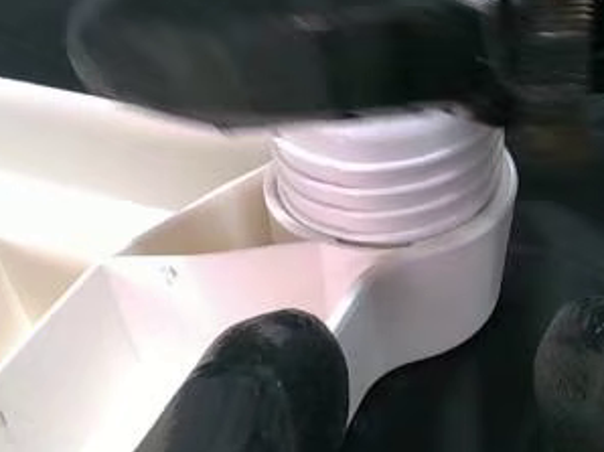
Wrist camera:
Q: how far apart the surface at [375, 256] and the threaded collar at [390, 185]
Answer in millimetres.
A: 16 millimetres.
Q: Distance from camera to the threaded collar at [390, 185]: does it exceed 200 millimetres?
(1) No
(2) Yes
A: 1
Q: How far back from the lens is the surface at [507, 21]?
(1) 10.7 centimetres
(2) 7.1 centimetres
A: 1
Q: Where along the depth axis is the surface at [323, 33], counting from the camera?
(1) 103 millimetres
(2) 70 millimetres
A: 1
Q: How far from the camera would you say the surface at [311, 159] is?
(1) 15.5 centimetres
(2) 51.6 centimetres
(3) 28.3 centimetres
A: 1
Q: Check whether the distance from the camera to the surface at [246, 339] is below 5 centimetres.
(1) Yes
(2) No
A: 2
